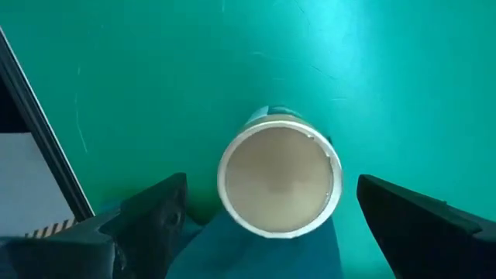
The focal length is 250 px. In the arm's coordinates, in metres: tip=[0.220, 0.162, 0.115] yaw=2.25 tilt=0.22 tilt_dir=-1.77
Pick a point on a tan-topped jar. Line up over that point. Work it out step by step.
Tan-topped jar: pixel (280, 180)
Going straight down, the gripper lands at: (276, 178)
Offset right in the picture ≈ 0.002 m
Offset up in the picture ≈ -0.001 m
Picture right, in the arm's axes = (cos(yaw), sin(yaw)) = (cos(2.25), sin(2.25)) = (-0.628, 0.778)
Picture up, in the arm's axes = (-sin(yaw), cos(yaw)) = (-0.778, -0.628)
Move = offset right × picture right + offset up × picture up = 0.002 × (-0.628, 0.778) + (-0.001) × (-0.778, -0.628) = (0.000, 0.002) m
Goal = tip + move = (0.220, 0.162) + (0.000, 0.002) = (0.220, 0.164) m
Distance to move = √(0.000² + 0.002²) = 0.002 m
Lined up before the move (within 0.02 m)? 0.002 < 0.02, so yes
